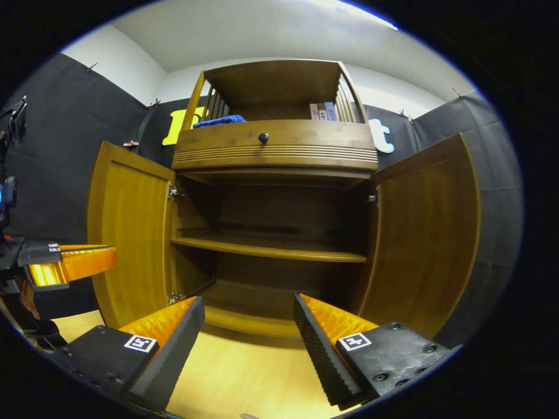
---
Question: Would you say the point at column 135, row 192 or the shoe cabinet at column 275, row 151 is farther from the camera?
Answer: shoe cabinet at column 275, row 151

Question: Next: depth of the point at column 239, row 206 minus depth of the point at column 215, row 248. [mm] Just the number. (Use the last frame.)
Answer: 420

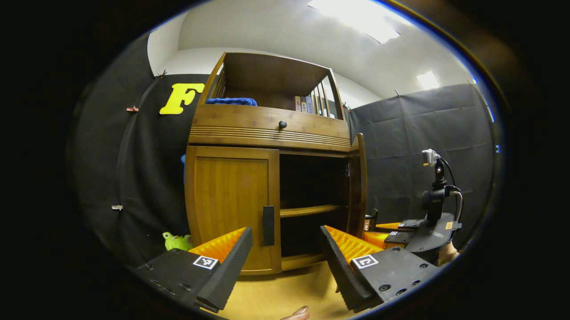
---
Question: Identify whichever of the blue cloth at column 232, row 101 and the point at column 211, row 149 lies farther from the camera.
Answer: blue cloth at column 232, row 101

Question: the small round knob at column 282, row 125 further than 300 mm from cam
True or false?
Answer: True.

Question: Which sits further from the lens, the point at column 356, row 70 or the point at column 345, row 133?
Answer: point at column 356, row 70

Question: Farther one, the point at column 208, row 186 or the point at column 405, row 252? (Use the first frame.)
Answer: point at column 208, row 186

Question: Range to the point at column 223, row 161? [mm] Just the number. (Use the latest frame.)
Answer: 376

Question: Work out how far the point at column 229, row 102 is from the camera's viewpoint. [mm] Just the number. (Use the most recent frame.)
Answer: 449

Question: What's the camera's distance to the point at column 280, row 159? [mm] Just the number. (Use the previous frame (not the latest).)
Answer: 443

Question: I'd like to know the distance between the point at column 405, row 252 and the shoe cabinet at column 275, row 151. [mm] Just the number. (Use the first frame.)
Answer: 384

